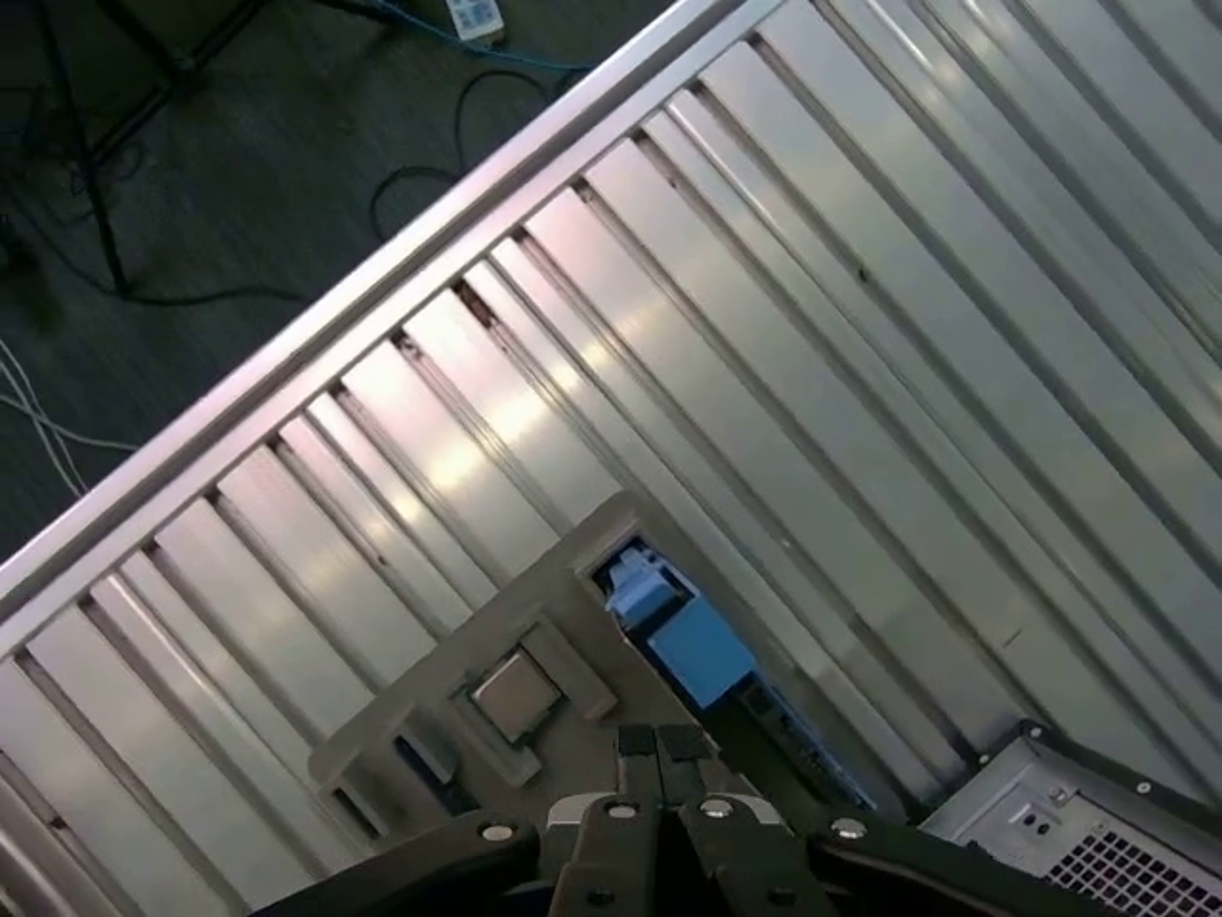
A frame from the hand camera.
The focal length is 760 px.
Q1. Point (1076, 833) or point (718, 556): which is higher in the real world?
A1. Point (1076, 833) is higher.

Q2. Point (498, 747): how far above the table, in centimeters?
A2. It's 1.8cm up.

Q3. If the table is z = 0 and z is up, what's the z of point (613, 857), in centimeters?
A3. Its height is 27.7cm.

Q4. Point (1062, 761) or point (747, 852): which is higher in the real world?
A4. Point (747, 852) is higher.

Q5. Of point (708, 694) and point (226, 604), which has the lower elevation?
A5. Point (226, 604) is lower.

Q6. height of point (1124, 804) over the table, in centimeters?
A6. It's 7.7cm up.

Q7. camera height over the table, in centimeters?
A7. The camera is at 38.0cm.

